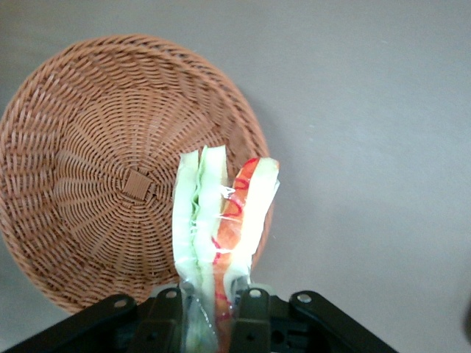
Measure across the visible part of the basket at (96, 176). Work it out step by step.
Actual size ≈ 28.4 cm
Opposite edges: (30, 279), (193, 53)
Apparent size = √((193 − 30)² + (279 − 53)²) = 279 px
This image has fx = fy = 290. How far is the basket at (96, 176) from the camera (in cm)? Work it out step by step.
Distance = focal length × actual size ÷ apparent size = 290 × 28.4 ÷ 279 = 29.5 cm
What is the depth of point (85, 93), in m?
0.308
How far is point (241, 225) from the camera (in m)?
0.136
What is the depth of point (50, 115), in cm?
30.7
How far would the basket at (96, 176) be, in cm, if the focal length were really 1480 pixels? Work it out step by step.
Distance = focal length × actual size ÷ apparent size = 1480 × 28.4 ÷ 279 = 150.7 cm
